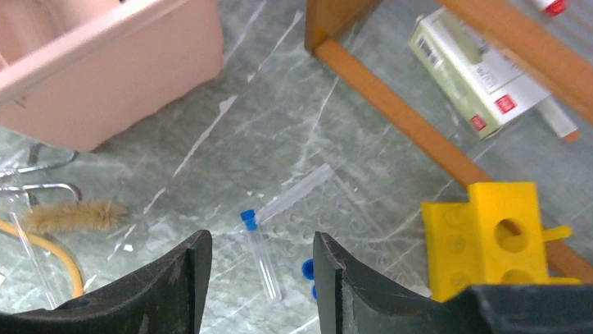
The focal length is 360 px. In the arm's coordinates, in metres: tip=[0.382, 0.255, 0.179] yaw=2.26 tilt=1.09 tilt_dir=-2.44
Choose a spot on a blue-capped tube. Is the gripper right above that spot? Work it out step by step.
Blue-capped tube: pixel (264, 266)
Spot straight below the gripper: (277, 258)
Error right in the picture ≈ -0.011 m
Error up in the picture ≈ -0.007 m
Picture right, in the arm's axes = (cos(yaw), sin(yaw)) = (cos(2.26), sin(2.26)) = (-0.636, 0.772)
Picture up, in the arm's axes = (-sin(yaw), cos(yaw)) = (-0.772, -0.636)
Move = error right · picture right + error up · picture up = -0.011 · (-0.636, 0.772) + (-0.007) · (-0.772, -0.636) = (0.012, -0.004) m
Goal = tip + move = (0.382, 0.255) + (0.012, -0.004) = (0.394, 0.251) m
Distance to move = √(0.012² + (-0.004)²) = 0.013 m
Lined up (within 0.02 m)? 0.013 < 0.02, so yes
